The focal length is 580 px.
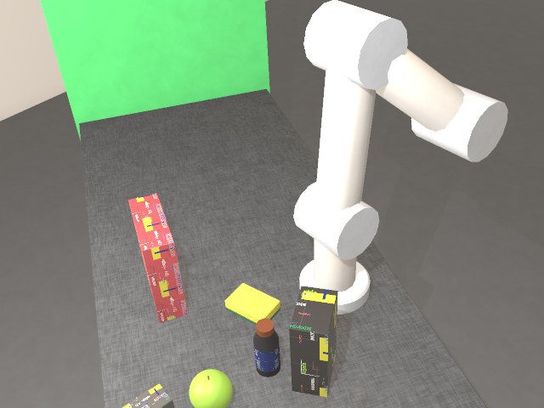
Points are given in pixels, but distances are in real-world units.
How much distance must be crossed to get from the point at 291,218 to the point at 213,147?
1.286 ft

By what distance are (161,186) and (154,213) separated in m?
0.408

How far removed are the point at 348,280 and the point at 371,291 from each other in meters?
0.082

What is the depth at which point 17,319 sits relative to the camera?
2293mm

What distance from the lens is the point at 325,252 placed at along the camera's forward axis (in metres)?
1.073

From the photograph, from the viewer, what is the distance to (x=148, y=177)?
1535 millimetres

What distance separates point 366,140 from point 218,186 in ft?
2.005

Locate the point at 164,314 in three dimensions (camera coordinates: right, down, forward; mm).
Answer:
(-206, 211, 1122)

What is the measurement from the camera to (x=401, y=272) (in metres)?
2.393

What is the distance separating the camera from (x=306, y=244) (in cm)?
129.3

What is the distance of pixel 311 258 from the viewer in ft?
4.118

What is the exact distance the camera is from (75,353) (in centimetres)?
214.5

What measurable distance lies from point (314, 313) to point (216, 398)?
0.207 metres

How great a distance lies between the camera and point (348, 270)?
3.614 feet

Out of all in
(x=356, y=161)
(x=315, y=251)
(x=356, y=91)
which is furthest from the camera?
(x=315, y=251)

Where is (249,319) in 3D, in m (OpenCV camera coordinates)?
(-0.043, 0.220, 1.117)

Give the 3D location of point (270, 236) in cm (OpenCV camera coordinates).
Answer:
(-0.3, 7.4, 132.0)

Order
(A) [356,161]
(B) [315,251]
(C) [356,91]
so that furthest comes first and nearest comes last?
(B) [315,251] > (A) [356,161] > (C) [356,91]

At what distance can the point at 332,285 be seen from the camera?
1.115m

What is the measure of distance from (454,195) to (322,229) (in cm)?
193.3

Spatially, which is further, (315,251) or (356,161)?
(315,251)

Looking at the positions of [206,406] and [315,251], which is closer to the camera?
[206,406]
